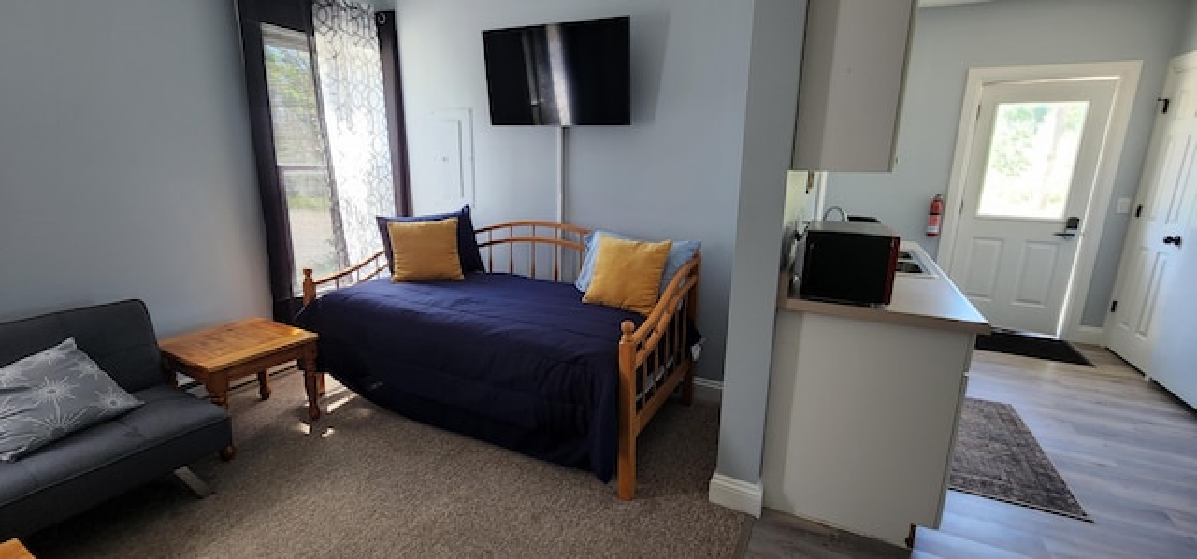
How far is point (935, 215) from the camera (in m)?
4.121
